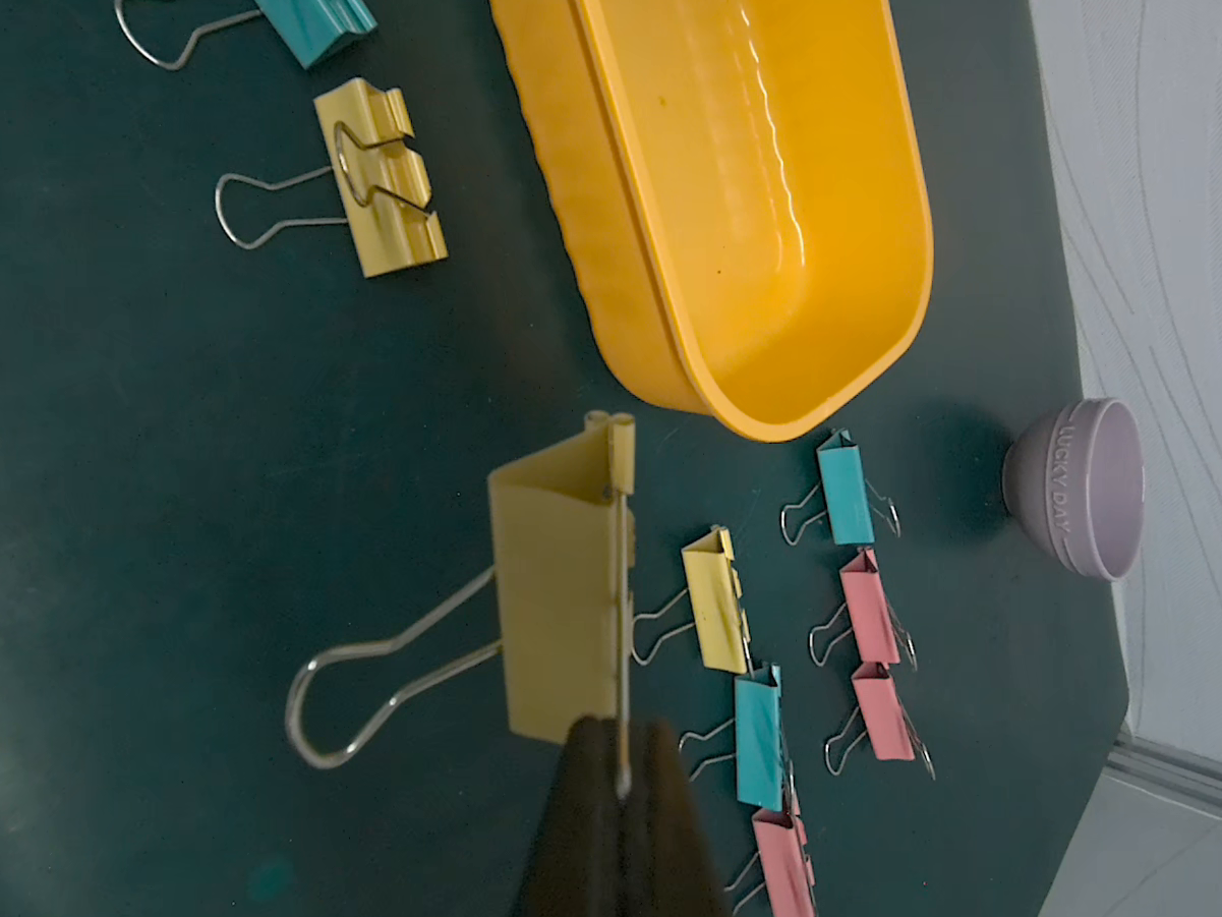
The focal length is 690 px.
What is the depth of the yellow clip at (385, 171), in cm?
20.9
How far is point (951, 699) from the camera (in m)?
0.46
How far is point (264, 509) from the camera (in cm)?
19.7
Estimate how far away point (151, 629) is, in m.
0.18
